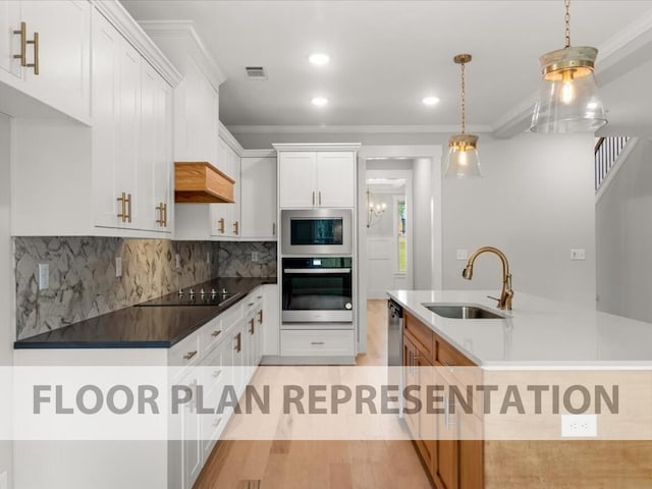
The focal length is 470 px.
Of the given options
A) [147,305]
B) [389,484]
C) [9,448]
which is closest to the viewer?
[9,448]

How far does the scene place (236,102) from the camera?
4.41 metres

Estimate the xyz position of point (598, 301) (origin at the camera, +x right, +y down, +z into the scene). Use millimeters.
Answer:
(4439, 921, 7578)

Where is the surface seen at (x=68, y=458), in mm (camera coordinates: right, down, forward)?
(-1036, 864, 1874)

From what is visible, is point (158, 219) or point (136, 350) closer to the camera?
point (136, 350)

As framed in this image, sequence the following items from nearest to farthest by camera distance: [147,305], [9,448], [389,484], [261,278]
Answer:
[9,448] → [389,484] → [147,305] → [261,278]

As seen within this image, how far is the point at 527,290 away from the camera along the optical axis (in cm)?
534

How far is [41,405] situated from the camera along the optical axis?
1.88 m

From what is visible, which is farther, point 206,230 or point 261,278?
point 261,278

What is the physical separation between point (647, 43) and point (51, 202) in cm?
337

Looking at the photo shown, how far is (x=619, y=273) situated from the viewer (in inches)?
271

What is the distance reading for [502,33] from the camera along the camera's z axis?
3.00 metres

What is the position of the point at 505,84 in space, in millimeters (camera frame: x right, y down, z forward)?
(1529, -1365, 3957)

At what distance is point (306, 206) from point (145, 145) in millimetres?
2473

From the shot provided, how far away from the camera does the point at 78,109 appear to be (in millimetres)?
1791

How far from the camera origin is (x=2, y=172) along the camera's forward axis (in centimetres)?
179

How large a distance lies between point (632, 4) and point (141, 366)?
316 centimetres

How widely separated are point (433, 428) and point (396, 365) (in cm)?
102

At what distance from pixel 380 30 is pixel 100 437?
270 centimetres

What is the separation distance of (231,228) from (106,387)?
109 inches

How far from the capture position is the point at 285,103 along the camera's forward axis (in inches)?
175

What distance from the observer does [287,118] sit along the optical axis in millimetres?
5000

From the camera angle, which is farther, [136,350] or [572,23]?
[572,23]
